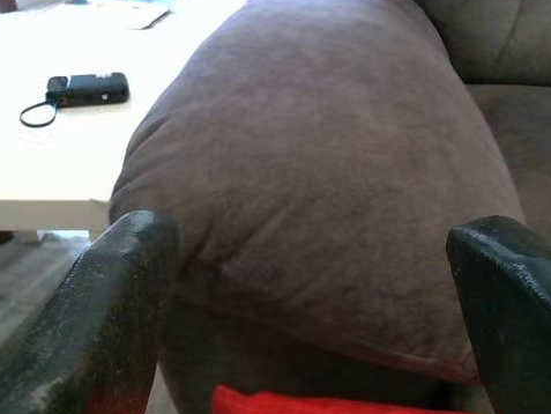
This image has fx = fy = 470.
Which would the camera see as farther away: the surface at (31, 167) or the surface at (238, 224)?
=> The surface at (31, 167)
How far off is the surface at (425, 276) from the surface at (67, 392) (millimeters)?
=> ~205 mm
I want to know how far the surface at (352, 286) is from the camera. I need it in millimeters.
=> ~233 mm
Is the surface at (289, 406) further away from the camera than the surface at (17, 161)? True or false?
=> False
